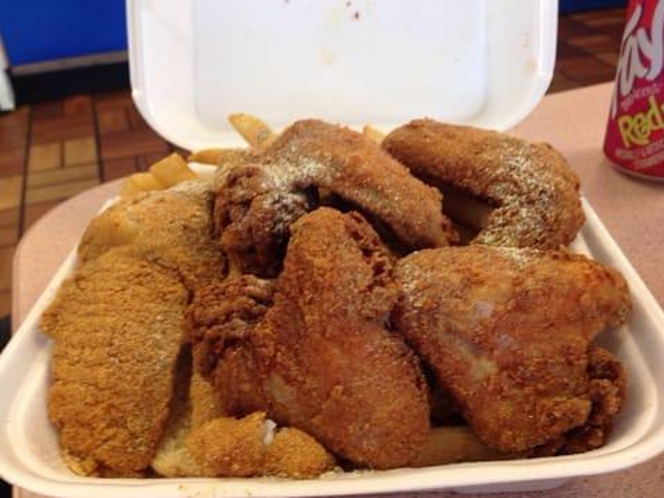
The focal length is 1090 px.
- Work out how far point (203, 230) is from the french fry at (453, 448). Give it in inches. Just the number.
= 5.7
- What's farther from the viewpoint: point (445, 153) or point (663, 364)?
= point (445, 153)
- What's the distance to the golden fried chicken piece at (325, 347) from the camera position? Give it in inches. Just the number.
= 15.1
- Point (326, 359) and point (203, 230): which one is nearer to the camera?
= point (326, 359)
- Depth to the french fry at (453, 448), please. Give it in inches. Just the number.
= 15.5
- Quick check: how far is point (663, 364) from the golden fried chicken piece at (325, 347)? Give it in inches. Just the number.
= 4.9
- What is the direct line distance between point (326, 359) and point (445, 153)? Give it in inches. Just the number.
= 5.2
